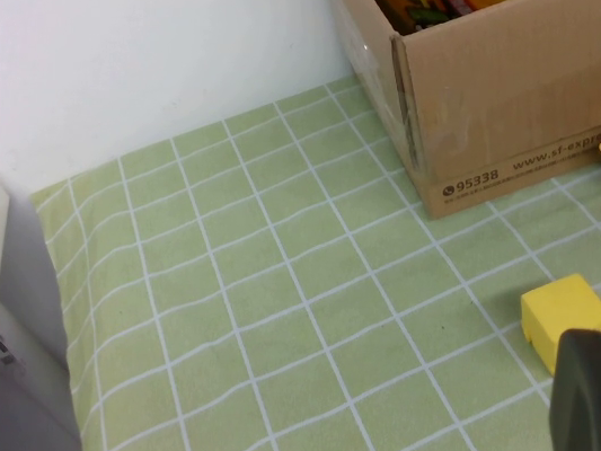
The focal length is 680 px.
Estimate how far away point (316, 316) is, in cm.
46.2
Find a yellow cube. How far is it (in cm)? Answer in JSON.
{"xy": [564, 315], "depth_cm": 38.0}
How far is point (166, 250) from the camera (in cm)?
53.9
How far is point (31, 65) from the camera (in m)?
0.582
